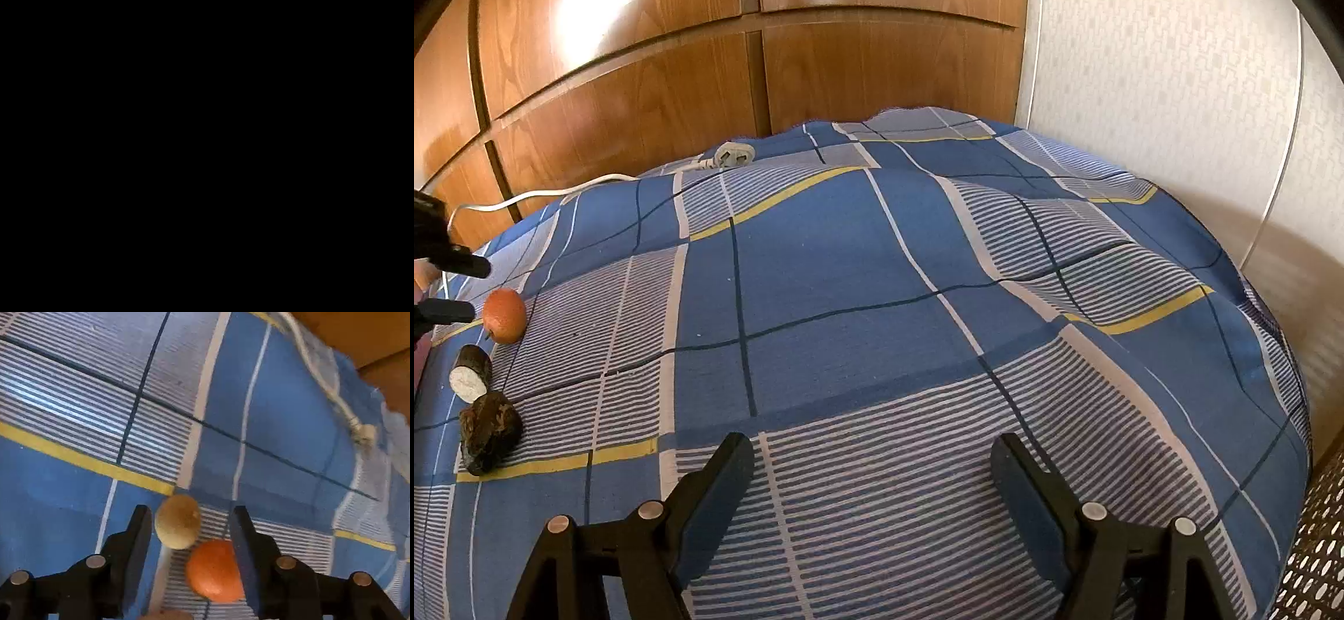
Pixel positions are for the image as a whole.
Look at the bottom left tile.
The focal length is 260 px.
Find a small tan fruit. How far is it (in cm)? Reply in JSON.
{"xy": [177, 521], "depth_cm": 12.3}
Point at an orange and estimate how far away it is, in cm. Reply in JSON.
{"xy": [215, 569], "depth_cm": 11.5}
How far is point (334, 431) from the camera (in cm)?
19.6
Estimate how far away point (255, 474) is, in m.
0.174
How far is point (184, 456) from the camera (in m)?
0.151
